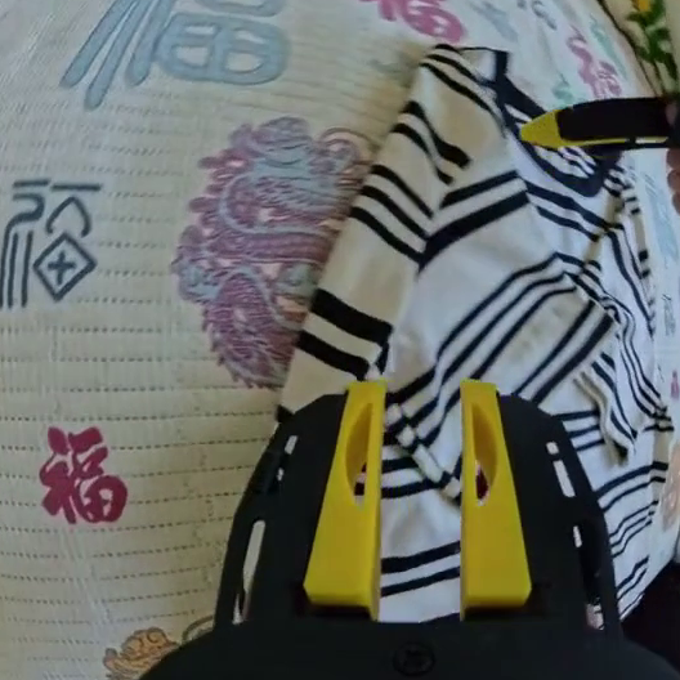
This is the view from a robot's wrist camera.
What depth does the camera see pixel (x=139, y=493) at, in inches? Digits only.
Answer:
5.9
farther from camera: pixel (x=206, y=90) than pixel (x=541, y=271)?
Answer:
no
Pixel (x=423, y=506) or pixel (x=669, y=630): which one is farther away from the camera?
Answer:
pixel (x=669, y=630)
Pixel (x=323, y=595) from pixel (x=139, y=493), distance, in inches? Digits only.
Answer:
5.2
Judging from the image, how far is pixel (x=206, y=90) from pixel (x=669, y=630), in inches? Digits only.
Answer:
44.0
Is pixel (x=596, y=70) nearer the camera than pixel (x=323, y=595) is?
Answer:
no
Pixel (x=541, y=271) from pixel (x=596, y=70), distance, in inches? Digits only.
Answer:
18.2
